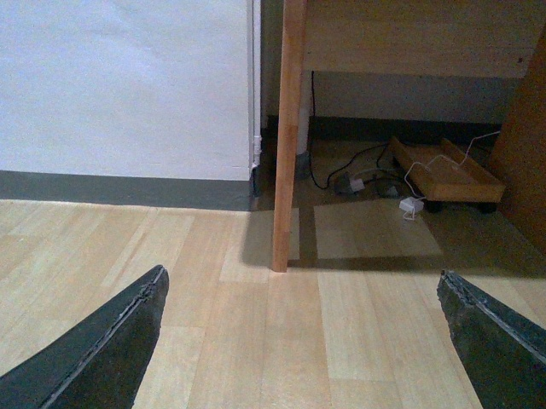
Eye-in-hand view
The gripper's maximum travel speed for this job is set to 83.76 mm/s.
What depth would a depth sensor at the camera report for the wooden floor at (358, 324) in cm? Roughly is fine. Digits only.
73

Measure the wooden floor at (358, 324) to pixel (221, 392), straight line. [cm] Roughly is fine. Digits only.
31

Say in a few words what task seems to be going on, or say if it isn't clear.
Unclear; the gripper is empty

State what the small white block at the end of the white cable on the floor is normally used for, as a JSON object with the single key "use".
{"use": "connecting a device to electrical power"}

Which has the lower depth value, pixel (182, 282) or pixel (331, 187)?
pixel (182, 282)

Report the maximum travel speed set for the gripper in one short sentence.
The gripper's maximum travel speed is 83.76 mm/s.

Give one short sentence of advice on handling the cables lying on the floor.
Lift them gently and avoid pulling on them, since they may be plugged in.

